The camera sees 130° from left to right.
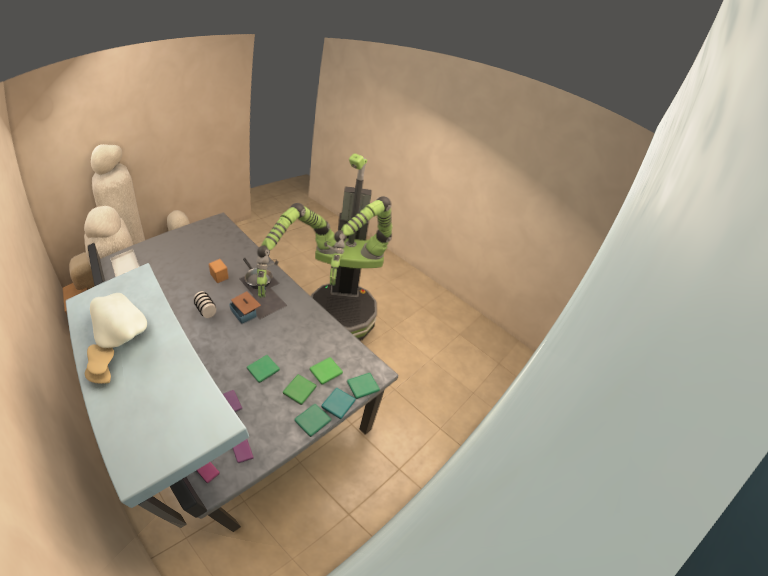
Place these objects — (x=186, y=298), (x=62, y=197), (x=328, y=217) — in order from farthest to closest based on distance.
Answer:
(x=328, y=217) → (x=62, y=197) → (x=186, y=298)

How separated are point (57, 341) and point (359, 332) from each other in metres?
2.731

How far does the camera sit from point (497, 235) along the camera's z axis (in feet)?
10.360

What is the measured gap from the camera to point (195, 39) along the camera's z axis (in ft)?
7.891

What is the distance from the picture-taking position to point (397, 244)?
416.9 centimetres

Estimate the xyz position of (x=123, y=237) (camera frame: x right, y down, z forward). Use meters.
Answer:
(-2.288, -0.444, 2.337)

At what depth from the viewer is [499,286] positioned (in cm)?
336.6

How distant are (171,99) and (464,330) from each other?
3.942 metres

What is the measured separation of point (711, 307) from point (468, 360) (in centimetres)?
326.5

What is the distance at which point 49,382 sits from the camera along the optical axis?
137.0 cm

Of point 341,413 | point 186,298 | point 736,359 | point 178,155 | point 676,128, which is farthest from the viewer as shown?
point 178,155

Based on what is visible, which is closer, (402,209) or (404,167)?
(404,167)

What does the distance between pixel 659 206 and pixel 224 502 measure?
1.694 m

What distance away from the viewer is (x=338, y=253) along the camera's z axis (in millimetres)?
2000

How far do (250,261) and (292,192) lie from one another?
301.4 centimetres

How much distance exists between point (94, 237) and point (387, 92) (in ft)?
10.810

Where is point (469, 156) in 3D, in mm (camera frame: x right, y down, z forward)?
(822, -1264, 3017)

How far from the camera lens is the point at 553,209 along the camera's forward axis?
265.0 cm

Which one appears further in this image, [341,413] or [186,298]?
[186,298]

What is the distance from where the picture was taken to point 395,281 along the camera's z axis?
3842mm

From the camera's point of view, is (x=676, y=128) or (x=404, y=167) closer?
(x=676, y=128)

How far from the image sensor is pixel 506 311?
11.210ft

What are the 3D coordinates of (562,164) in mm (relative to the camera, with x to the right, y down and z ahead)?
(1491, -1032, 2428)
